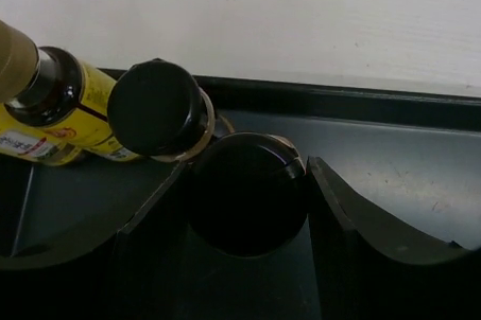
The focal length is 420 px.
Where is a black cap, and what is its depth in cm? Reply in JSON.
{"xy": [155, 108], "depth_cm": 17.1}
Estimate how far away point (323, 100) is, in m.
0.26
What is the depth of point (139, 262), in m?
0.09
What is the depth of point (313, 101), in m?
0.26
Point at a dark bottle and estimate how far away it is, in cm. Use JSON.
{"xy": [53, 92], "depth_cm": 17.1}
